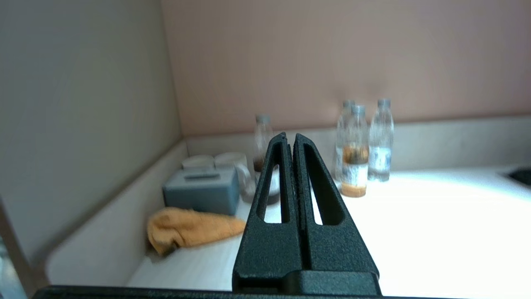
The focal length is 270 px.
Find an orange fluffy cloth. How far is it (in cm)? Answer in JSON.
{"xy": [181, 227], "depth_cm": 54.5}
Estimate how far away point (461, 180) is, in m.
0.735
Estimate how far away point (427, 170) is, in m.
0.815
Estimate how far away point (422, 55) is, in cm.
72.8
